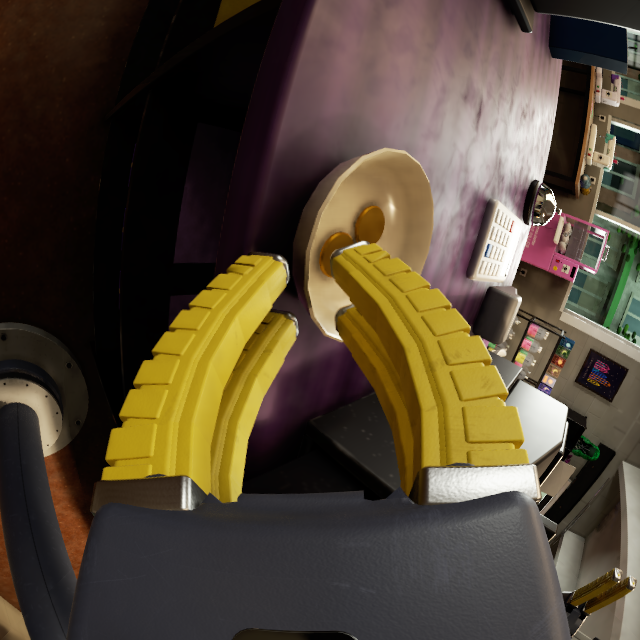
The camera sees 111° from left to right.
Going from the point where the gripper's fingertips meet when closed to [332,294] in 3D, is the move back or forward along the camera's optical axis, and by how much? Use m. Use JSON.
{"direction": "forward", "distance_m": 0.052}

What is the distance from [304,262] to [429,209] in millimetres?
105

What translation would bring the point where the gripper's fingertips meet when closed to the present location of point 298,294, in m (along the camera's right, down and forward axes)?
(-0.008, -0.002, 0.018)

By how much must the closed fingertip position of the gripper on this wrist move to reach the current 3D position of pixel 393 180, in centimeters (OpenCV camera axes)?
(4.7, -7.3, 3.6)

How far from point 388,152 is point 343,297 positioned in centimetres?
9.4

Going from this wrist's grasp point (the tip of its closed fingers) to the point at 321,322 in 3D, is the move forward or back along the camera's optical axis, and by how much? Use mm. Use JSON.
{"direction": "forward", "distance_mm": 18}

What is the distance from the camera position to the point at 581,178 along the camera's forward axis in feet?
7.342

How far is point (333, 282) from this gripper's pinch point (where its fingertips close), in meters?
0.051

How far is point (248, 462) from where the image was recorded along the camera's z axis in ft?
0.714

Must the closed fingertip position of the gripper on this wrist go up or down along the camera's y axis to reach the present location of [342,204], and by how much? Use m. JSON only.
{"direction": "up", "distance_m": 0.052}

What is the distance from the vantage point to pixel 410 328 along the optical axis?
91mm

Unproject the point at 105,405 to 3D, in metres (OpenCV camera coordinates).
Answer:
(-0.810, 0.323, 1.033)

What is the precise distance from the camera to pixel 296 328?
0.504 ft

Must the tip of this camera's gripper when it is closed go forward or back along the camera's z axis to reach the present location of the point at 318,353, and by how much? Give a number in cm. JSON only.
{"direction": "forward", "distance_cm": 7.3}

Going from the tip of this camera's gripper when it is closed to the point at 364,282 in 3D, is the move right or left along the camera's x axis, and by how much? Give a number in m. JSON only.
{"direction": "right", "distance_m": 0.018}

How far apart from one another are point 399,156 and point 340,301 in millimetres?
94

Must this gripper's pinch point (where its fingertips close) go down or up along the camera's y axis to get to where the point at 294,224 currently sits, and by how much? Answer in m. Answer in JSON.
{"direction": "up", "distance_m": 0.037}

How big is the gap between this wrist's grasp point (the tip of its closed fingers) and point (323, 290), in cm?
4.5

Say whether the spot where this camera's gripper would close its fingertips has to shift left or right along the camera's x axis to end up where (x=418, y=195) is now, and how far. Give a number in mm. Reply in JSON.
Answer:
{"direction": "right", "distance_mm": 65}

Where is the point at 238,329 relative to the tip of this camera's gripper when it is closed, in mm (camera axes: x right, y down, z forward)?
(-24, 14, -41)
